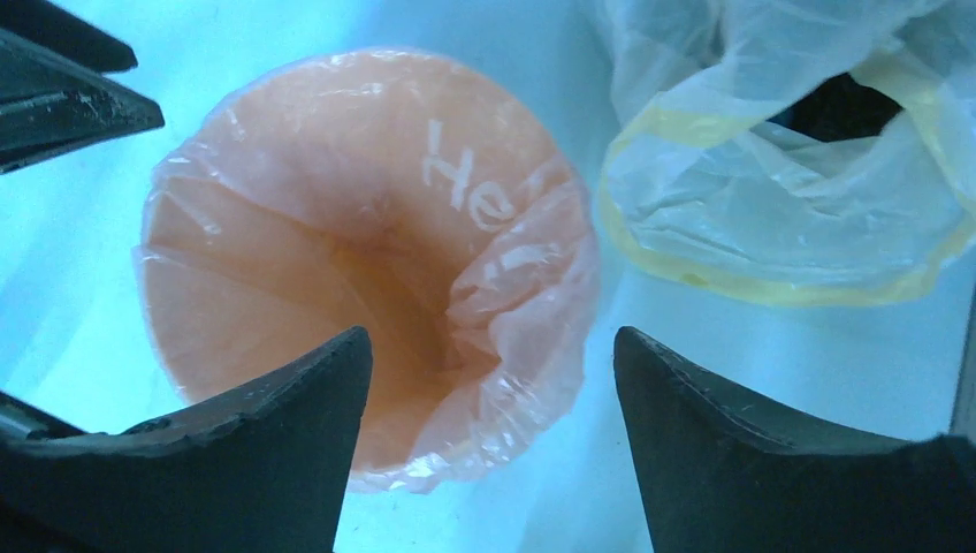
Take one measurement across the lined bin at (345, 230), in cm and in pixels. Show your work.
Actual size: about 24.2 cm
Edge pixels: (140, 266), (596, 275)
Size in pixels = sqrt((596 - 140)^2 + (275 - 266)^2) = 456 px
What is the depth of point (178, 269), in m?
0.27
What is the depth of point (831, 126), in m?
0.45
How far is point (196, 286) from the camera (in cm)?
27.8
